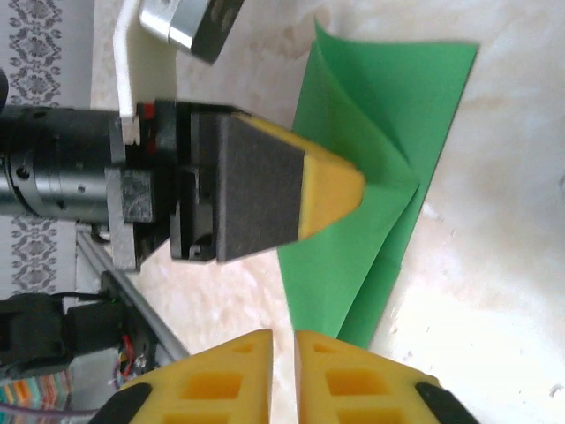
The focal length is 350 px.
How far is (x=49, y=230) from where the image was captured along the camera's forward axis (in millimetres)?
658

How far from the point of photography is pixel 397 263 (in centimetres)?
16.6

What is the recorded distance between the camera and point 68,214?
6.30 inches

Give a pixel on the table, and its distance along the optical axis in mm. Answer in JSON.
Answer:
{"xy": [494, 266], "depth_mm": 135}

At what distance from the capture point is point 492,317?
0.447 ft

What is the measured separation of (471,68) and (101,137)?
15.8 cm

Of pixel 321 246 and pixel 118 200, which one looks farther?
pixel 321 246

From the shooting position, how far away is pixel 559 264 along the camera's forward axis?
12.0 cm

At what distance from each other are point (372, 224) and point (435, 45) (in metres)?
0.085

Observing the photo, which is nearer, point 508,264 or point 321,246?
point 508,264

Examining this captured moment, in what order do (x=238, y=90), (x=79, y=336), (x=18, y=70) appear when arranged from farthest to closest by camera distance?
(x=18, y=70)
(x=79, y=336)
(x=238, y=90)

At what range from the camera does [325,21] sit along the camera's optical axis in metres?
0.195

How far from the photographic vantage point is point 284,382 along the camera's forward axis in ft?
0.757

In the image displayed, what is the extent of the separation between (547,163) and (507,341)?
0.068 m

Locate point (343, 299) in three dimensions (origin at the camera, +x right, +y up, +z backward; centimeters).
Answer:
(3.3, -4.5, -18.8)

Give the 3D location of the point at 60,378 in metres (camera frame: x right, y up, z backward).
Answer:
(-0.478, -0.350, -0.738)

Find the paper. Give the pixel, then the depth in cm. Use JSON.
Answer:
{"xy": [388, 116], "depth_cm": 16.7}

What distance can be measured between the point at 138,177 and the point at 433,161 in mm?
121

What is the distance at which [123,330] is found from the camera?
438 millimetres
